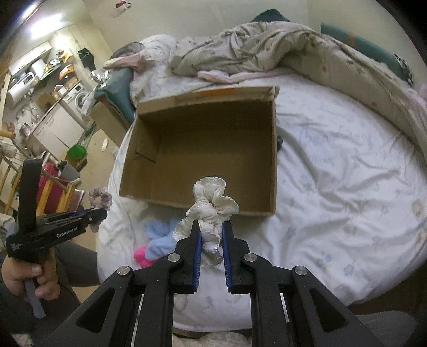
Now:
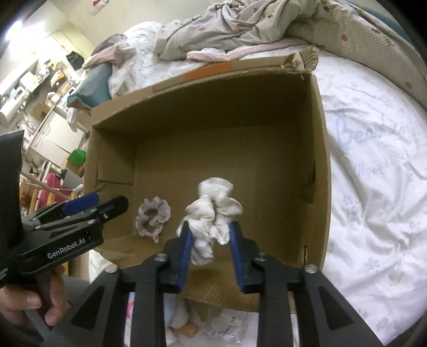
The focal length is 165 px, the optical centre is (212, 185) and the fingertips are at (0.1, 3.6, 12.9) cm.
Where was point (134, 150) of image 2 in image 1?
[159, 139]
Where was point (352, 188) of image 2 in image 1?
[308, 170]
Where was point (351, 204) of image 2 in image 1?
[307, 180]
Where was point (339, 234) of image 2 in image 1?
[299, 197]
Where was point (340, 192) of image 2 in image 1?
[299, 172]
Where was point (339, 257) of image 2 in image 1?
[299, 209]
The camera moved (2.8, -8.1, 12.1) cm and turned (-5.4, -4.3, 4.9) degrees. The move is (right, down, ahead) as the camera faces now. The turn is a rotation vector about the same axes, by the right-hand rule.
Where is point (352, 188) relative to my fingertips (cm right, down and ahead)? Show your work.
In image 1: (308, 170)
Lens distortion: too large to triangulate
Depth ≈ 16.5 cm
Right of the camera ≈ 19.4 cm
Down from the camera ≈ 0.4 cm
Offset = (right, down, depth) − fingertips = (19.4, 0.4, 16.5) − (0.1, 3.6, 12.9) = (19.3, -3.2, 3.6) cm
Between the fingers? no
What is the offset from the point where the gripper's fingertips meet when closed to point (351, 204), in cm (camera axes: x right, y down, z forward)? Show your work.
In image 1: (307, 180)
Lens distortion: too large to triangulate
Depth ≈ 16.0 cm
Right of the camera ≈ 18.7 cm
Down from the camera ≈ 2.5 cm
Offset = (right, down, depth) − fingertips = (18.7, 2.5, 16.0) − (0.1, 3.6, 12.9) = (18.6, -1.1, 3.1) cm
Between the fingers? no
